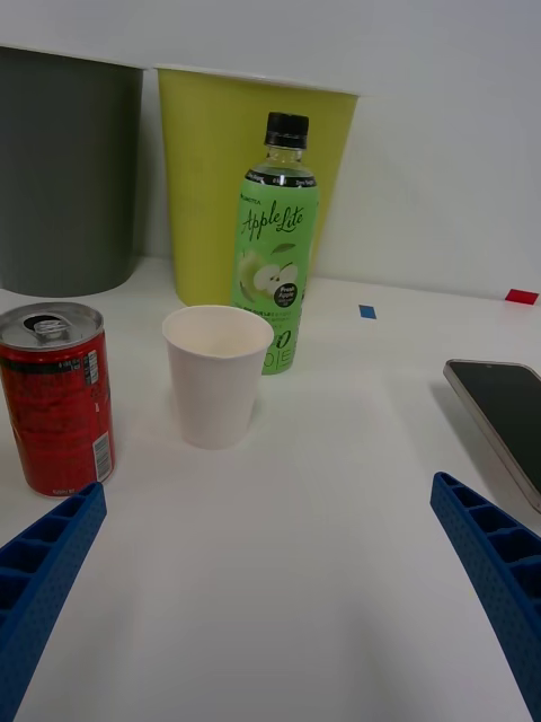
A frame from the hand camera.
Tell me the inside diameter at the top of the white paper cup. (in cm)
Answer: ~6.2 centimeters
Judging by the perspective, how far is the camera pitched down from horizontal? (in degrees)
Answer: ~31 deg
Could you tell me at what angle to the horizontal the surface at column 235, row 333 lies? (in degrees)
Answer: ~74 deg
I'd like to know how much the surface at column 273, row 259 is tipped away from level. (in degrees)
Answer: ~89 deg
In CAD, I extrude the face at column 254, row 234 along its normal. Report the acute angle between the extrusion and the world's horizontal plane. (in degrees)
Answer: ~2 deg
